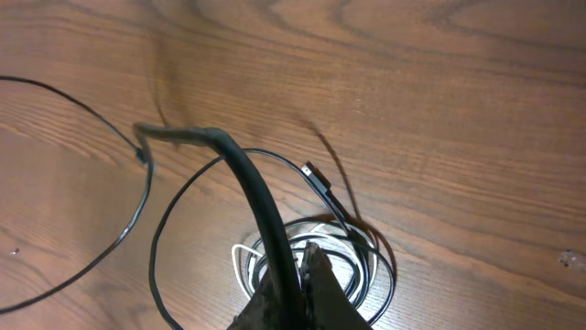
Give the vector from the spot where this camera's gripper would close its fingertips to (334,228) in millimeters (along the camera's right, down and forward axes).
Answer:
(50, 39, 242)

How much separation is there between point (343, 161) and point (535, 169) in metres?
0.176

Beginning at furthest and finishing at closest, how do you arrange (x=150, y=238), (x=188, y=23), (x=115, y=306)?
1. (x=115, y=306)
2. (x=150, y=238)
3. (x=188, y=23)

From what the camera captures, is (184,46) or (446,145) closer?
(446,145)

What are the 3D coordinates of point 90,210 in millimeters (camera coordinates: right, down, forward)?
(-327, 76, 481)

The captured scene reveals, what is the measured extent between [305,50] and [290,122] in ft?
0.275

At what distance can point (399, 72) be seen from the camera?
12.12 inches

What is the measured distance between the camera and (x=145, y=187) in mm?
437

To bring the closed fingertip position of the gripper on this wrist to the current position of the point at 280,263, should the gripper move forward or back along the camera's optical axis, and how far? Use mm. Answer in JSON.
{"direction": "back", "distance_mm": 21}

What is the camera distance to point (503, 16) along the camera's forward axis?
0.900 feet

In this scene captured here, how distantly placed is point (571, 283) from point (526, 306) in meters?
0.042

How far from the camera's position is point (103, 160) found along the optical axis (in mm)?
466

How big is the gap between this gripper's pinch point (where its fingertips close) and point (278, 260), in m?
0.024

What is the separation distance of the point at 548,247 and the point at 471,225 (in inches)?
2.48

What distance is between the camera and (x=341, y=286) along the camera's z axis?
65 millimetres

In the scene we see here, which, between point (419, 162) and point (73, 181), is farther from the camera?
point (73, 181)

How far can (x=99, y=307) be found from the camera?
48.2 centimetres

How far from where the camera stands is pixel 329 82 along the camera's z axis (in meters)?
0.335

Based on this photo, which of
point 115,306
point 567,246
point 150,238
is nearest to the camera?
point 567,246

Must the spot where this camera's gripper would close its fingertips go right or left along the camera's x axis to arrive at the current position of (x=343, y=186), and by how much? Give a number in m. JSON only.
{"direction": "right", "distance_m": 0.060}

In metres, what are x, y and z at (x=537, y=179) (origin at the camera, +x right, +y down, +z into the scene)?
(0.226, 0.014, 0.269)

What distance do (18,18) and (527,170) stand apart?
31.55 inches

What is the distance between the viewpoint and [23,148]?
0.540 m

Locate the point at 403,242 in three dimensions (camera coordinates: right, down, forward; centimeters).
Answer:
(11.9, 8.3, 31.2)

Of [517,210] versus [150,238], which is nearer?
[517,210]

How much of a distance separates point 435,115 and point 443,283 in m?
0.171

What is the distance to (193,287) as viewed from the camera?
0.412 m
